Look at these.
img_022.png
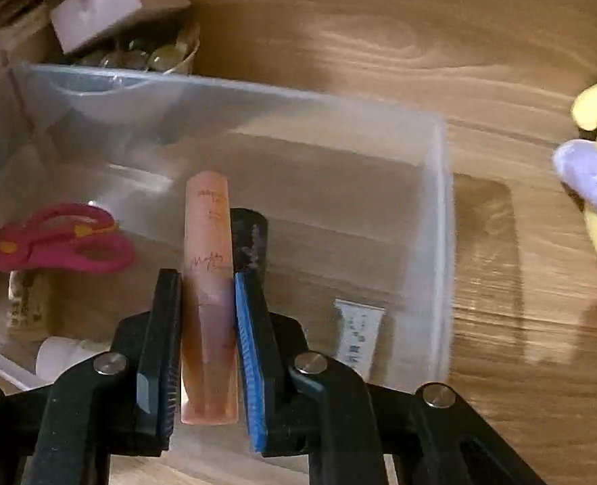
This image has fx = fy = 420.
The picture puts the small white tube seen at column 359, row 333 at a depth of 18.4 cm.
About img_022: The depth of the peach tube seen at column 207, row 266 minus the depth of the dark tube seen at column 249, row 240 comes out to -6.8 cm.
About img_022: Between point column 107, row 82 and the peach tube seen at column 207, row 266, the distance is 14.2 cm.
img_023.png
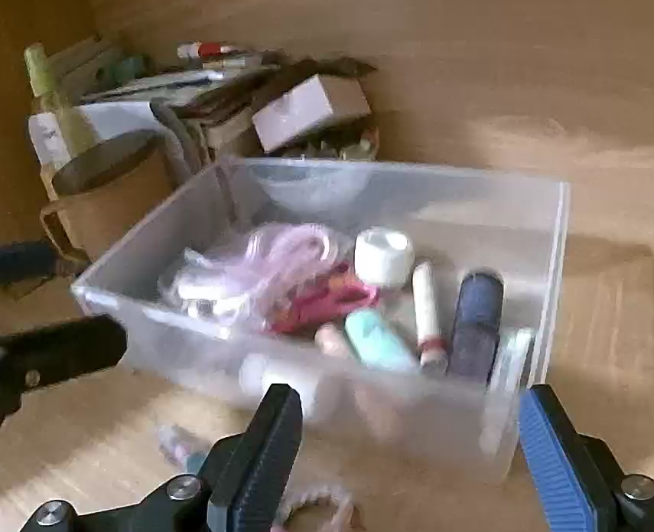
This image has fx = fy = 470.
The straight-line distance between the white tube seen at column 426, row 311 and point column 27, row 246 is 22.3 cm.
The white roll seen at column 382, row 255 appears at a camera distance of 29.5 cm.
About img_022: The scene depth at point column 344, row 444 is 6.1 cm.
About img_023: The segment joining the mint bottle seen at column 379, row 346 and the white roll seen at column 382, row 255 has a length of 6.4 cm.
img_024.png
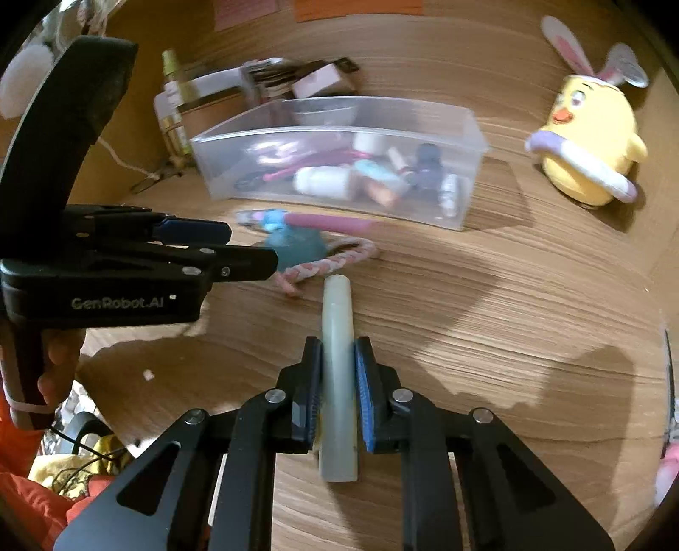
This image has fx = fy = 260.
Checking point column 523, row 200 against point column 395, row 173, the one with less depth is point column 395, row 173.
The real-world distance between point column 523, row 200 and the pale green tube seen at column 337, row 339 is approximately 25.2 cm.
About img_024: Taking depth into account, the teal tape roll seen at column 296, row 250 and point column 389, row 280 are 6.1 cm apart.
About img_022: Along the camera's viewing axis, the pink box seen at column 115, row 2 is 20.3 cm out.
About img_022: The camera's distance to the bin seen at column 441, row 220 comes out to 14.3 cm.
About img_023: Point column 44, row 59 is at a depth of 32.8 cm.
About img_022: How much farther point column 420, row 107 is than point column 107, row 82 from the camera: 9.8 cm.
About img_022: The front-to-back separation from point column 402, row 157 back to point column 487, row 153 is 8.4 cm.
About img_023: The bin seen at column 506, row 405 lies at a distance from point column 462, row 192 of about 16.3 cm.
